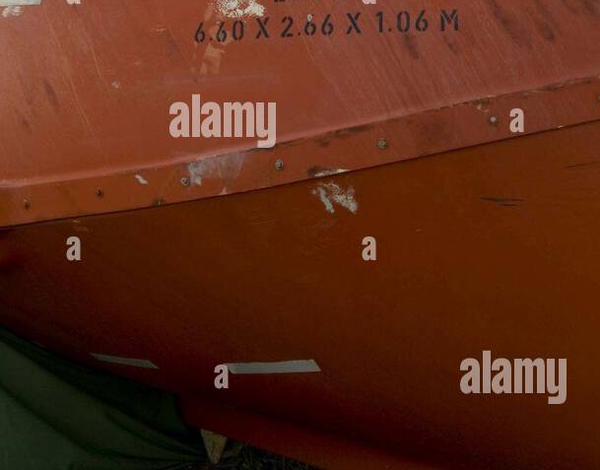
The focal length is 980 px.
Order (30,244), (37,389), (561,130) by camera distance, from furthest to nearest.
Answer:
(37,389)
(30,244)
(561,130)

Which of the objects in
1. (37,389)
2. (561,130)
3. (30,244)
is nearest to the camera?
(561,130)

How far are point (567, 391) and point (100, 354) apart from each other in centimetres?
156

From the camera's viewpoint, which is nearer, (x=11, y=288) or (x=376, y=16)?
(x=376, y=16)

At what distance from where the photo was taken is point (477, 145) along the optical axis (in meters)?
2.37

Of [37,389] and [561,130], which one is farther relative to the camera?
[37,389]

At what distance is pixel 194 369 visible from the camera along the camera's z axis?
10.1ft

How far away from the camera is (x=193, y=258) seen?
268cm

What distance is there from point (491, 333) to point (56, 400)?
1893 mm

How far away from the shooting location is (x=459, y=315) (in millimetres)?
2566

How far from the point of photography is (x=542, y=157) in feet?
7.81

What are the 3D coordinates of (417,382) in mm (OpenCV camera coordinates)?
(314, 398, 2718)

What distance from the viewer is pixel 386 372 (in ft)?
8.97

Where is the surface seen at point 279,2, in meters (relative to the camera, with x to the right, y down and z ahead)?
(-0.05, -0.58, 2.43)

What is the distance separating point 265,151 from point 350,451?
1.20 metres

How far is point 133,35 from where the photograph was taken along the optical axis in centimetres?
257

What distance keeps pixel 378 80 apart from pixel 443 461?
1202 mm

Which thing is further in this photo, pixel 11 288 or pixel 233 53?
pixel 11 288

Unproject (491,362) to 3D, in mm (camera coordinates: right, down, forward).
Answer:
(492, 326, 2611)

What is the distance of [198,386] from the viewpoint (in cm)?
321

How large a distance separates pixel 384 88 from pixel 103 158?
2.59ft

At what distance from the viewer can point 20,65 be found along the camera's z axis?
2727 millimetres

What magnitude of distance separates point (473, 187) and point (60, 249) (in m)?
1.20
